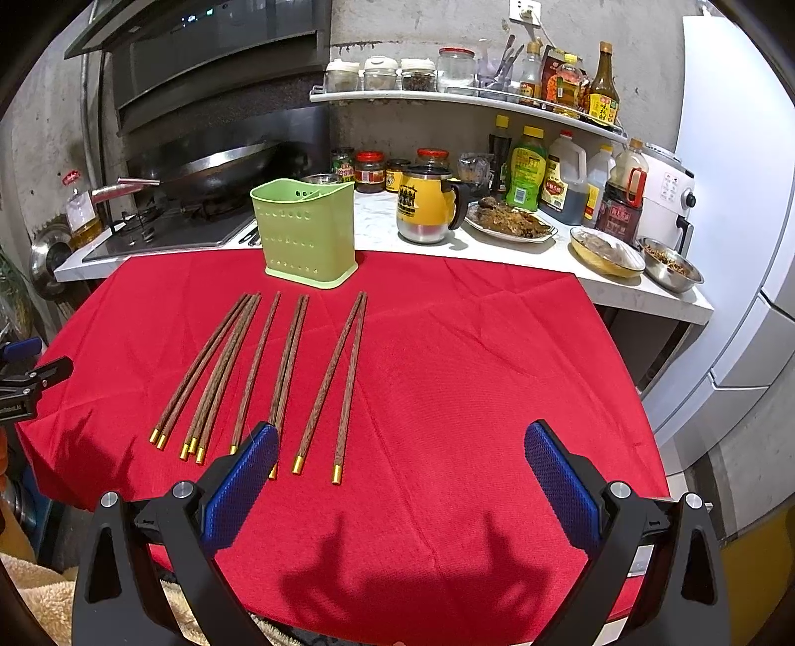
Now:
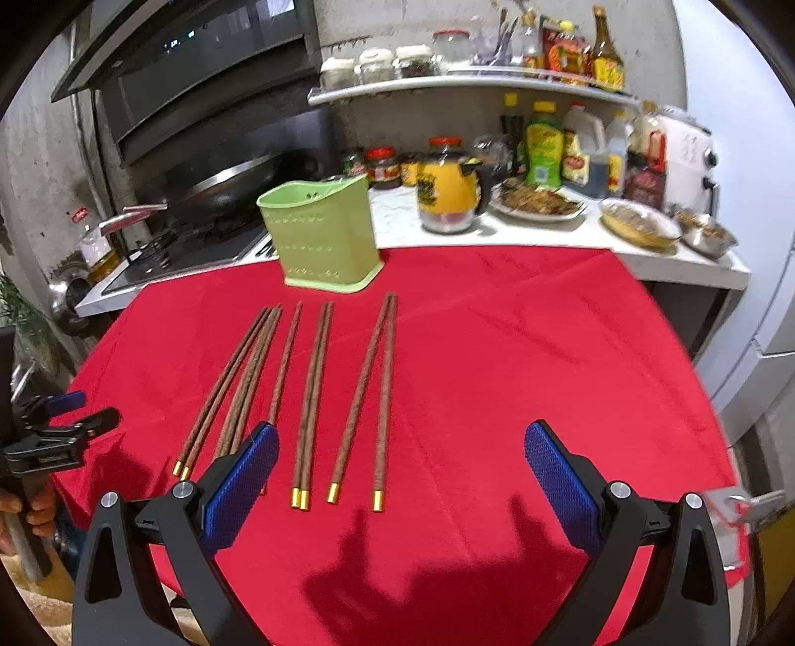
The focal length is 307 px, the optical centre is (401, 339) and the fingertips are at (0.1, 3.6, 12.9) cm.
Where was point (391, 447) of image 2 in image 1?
[352, 429]
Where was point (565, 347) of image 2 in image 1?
[516, 359]
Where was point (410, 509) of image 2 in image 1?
[364, 483]
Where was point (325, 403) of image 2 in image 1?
[296, 386]
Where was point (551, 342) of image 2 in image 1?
[504, 353]
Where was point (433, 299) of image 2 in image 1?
[400, 303]
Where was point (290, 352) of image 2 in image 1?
[267, 337]
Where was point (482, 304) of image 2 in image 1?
[445, 313]
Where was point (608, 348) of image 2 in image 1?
[556, 365]
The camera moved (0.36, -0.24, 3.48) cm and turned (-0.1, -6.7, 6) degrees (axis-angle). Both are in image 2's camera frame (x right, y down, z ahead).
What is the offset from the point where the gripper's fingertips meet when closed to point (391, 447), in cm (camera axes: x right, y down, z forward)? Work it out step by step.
Same point in image 1: (352, 429)
Lens distortion: small
With the camera's turn undone = (352, 429) rotated by (0.1, 6.7, -6) degrees = (398, 430)
Shift in y = 430 - 447 = -17 px
Pixels from centre = 430 - 339 = 91 px
Depth = (focal length * move down - pixels from centre * move ahead) / shift = (307 * (-0.24) - 91 * 3.48) / (-17) = (-73.68 - 316.68) / (-17) = -390.36 / (-17) = 23.0 cm
Right of the camera ≈ -0.7 cm
Down from the camera ≈ 8.5 cm
From the fingertips = (right, down, depth) - fingertips = (-0.7, 8.5, 23.0) - (0.1, 3.6, 12.9) = (-0.8, 4.9, 10.1) cm
Between the fingers? no
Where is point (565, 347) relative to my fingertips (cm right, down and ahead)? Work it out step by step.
Same point in image 1: (516, 359)
Lens distortion: too large to triangulate
Estimated depth ≈ 27.6 cm
Right of the camera ≈ 16.4 cm
Down from the camera ≈ 0.8 cm
From the fingertips = (right, down, depth) - fingertips = (16.4, 0.8, 27.6) - (0.1, 3.6, 12.9) = (16.3, -2.8, 14.7) cm
Between the fingers? no
